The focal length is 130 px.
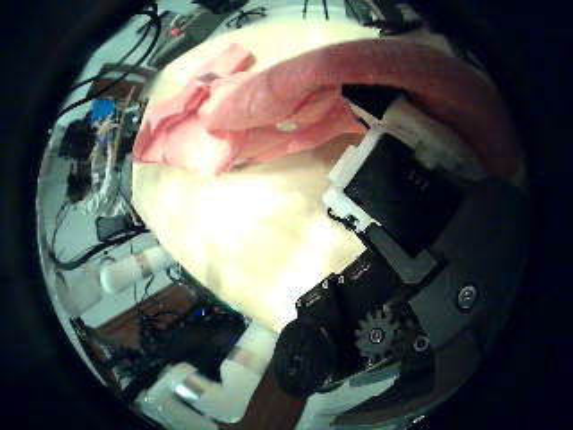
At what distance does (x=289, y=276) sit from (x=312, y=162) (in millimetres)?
199

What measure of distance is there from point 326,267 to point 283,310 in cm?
14.7

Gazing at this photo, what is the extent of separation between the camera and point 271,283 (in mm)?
247

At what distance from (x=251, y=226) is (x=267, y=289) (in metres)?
0.136

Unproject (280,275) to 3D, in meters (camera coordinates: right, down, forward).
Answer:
(-0.004, 0.118, 0.236)

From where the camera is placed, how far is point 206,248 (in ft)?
0.959

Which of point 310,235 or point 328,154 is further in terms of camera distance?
point 310,235

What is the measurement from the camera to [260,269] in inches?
9.82

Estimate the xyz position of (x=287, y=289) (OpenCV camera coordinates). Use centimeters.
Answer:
(1.0, 15.0, 23.7)

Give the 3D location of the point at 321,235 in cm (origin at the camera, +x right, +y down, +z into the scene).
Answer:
(6.0, 3.7, 20.1)

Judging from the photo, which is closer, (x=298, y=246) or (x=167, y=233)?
(x=298, y=246)

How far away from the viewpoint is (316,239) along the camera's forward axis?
8.06 inches

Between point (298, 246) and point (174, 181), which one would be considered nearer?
point (298, 246)

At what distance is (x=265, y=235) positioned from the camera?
233 millimetres

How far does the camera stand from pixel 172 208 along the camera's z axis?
32.1 cm

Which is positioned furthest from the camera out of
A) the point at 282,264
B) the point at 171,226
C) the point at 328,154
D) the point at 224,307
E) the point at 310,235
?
the point at 224,307

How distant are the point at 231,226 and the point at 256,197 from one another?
0.082m

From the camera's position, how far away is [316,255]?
20.9 centimetres

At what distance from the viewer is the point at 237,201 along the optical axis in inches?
9.49

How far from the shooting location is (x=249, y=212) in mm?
236

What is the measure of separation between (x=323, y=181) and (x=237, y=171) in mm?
150

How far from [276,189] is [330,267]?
6.12 inches

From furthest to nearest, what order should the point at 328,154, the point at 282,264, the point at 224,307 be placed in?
the point at 224,307
the point at 282,264
the point at 328,154
